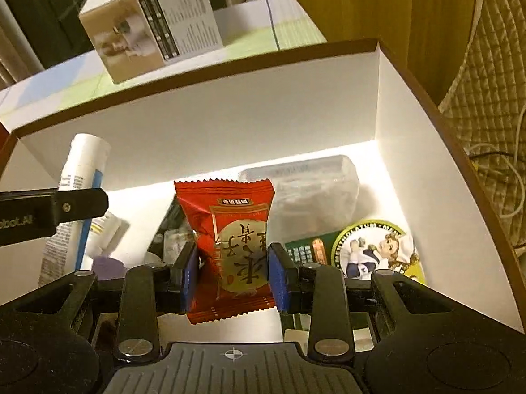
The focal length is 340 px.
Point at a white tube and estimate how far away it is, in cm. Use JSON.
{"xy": [103, 227], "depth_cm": 29.5}
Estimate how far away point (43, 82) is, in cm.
58.7
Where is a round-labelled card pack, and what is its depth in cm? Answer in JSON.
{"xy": [369, 245], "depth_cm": 24.2}
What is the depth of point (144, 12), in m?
0.416
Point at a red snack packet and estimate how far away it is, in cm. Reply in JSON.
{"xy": [228, 213], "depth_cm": 12.9}
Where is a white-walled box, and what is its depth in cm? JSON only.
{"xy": [148, 19], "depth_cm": 42.6}
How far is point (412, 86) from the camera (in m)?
0.195
